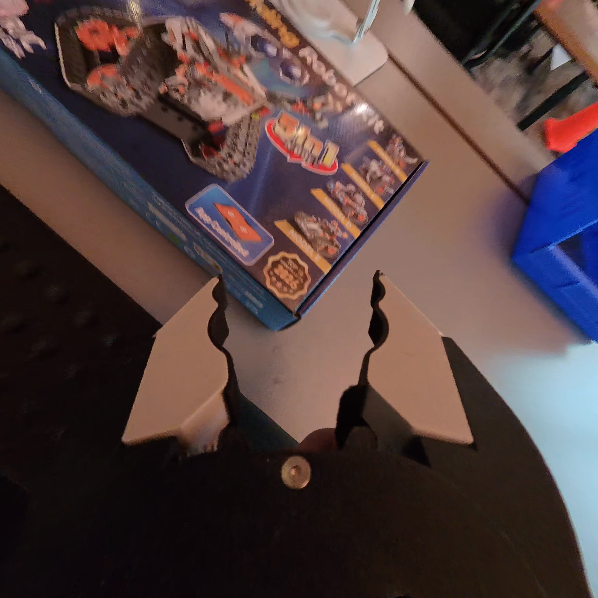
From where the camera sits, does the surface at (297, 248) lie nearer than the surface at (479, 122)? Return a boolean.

true

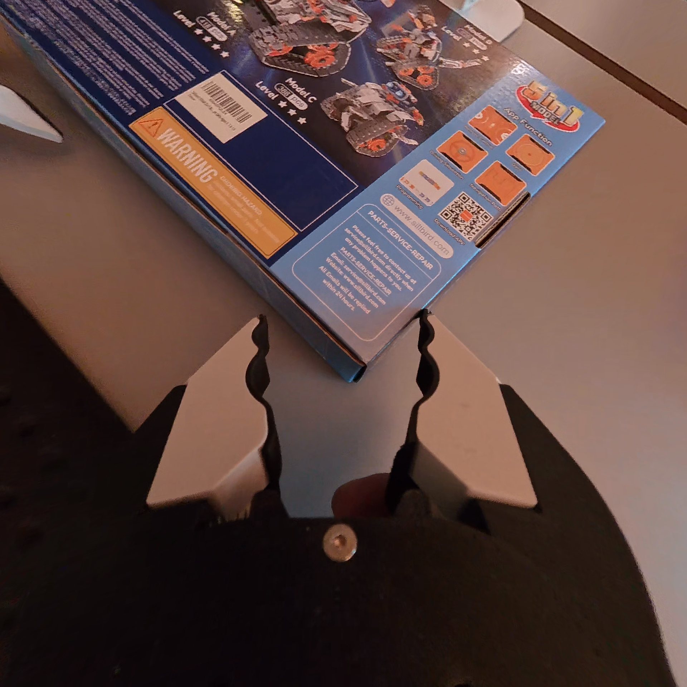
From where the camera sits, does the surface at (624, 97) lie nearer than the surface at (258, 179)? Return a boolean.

false

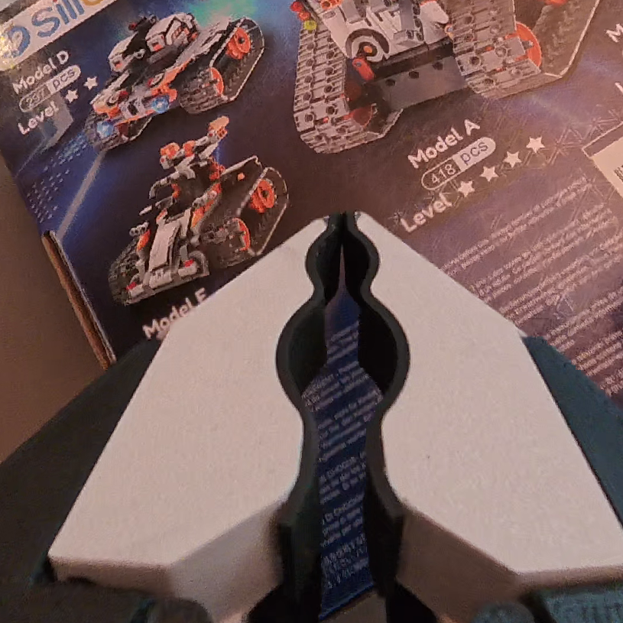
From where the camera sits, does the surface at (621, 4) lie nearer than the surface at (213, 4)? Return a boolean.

true

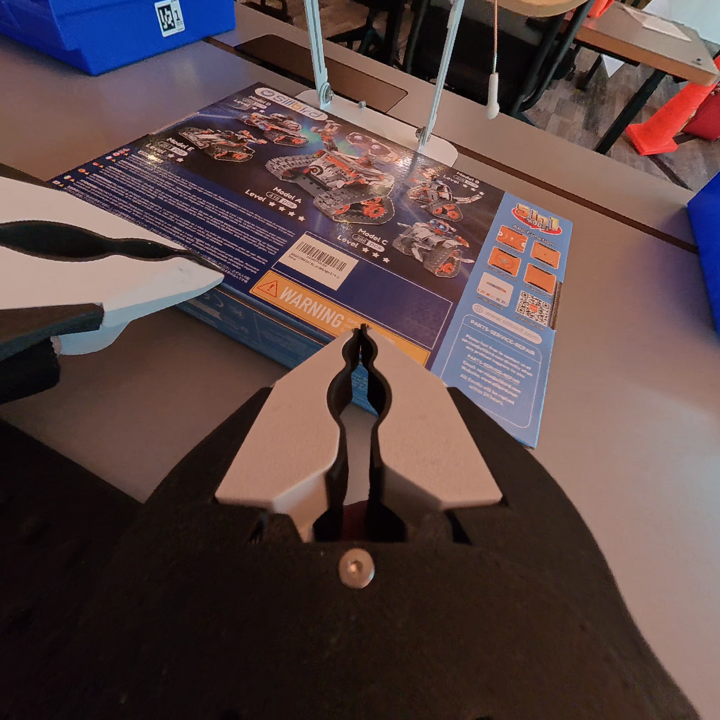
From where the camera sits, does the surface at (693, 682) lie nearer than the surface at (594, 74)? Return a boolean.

true

